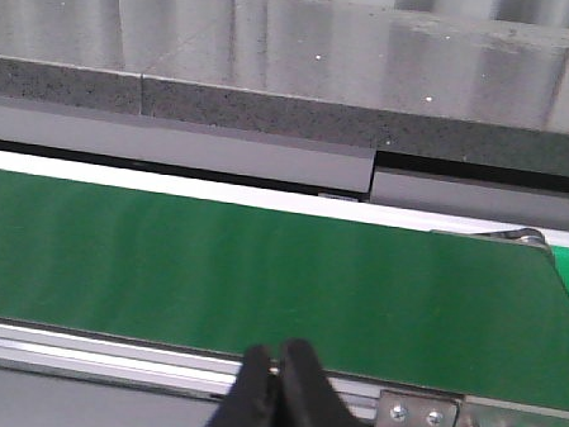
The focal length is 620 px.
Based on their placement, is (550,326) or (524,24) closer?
(550,326)

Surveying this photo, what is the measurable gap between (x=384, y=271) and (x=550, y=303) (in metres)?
0.091

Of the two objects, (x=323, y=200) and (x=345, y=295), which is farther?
(x=323, y=200)

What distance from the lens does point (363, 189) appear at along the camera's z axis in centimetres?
60.2

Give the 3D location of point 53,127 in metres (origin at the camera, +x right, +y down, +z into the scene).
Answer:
(-0.223, -0.083, 0.603)

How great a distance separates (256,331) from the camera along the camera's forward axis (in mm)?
298

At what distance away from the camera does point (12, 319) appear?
0.287 m

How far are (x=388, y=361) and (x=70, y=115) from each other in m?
0.428

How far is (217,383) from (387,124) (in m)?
0.335

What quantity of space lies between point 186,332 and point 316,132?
312 millimetres

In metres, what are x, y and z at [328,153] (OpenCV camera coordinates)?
(0.042, -0.056, 0.586)

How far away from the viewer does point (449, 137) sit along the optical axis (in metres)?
0.552

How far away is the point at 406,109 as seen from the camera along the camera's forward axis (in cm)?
55.4

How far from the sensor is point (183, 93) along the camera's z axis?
564mm

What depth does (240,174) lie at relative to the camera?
1.992 ft

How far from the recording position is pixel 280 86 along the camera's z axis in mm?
577

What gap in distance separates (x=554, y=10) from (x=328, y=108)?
708 millimetres

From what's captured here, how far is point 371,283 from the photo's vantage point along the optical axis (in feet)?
1.139

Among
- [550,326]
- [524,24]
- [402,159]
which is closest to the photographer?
[550,326]

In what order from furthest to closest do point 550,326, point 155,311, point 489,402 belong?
point 550,326 > point 155,311 > point 489,402

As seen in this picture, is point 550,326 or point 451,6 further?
point 451,6

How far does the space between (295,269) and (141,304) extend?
0.090 metres

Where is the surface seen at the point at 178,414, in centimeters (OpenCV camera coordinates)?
(-5.8, 11.0, 34.1)
